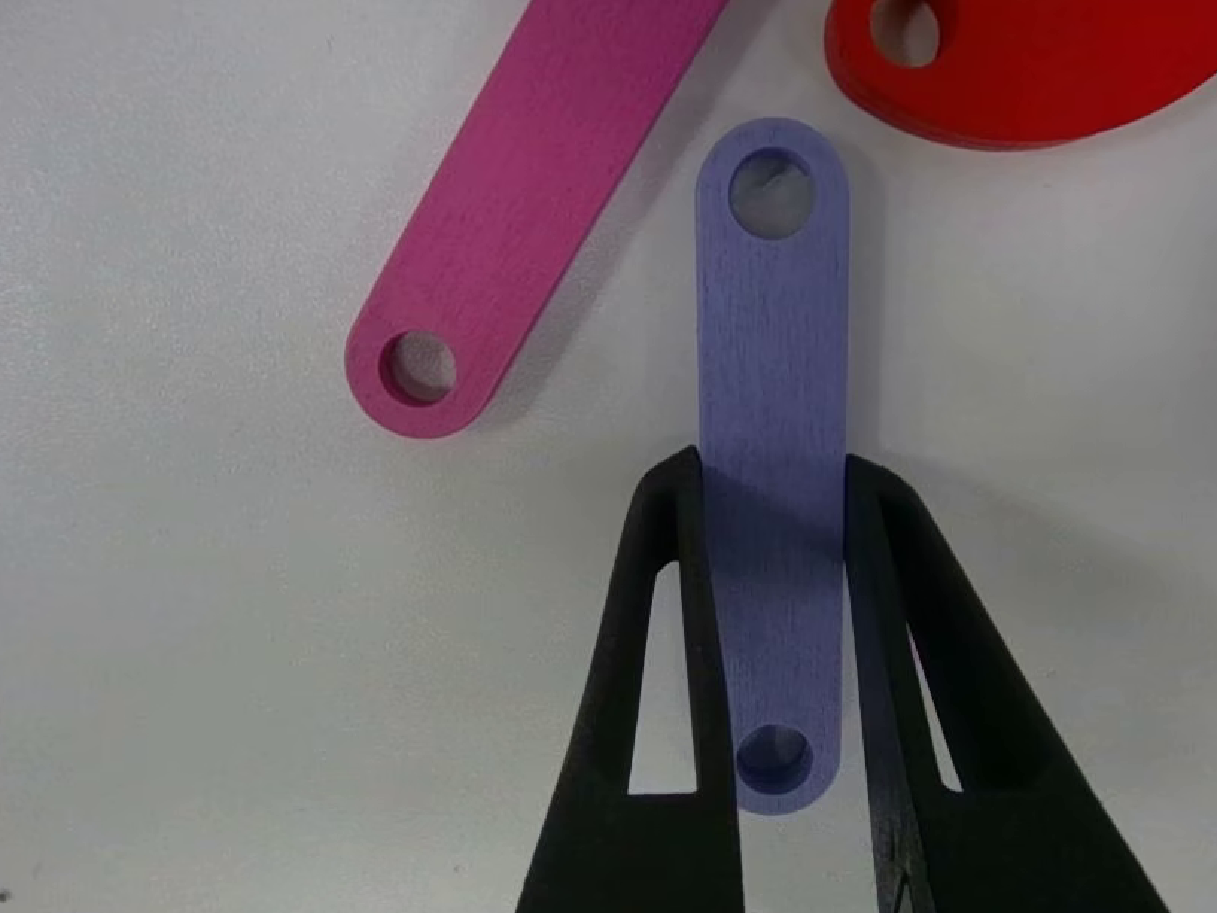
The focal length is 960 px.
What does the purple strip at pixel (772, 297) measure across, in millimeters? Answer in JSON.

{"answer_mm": 16}

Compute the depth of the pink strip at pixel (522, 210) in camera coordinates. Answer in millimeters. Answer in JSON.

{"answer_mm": 94}

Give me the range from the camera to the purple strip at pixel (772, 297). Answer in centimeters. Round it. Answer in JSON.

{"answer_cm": 10}

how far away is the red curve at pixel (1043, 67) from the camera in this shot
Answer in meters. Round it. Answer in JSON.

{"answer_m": 0.09}

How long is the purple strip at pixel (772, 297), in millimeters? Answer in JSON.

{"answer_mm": 80}

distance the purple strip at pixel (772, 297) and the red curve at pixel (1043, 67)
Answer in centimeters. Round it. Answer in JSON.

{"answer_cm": 3}

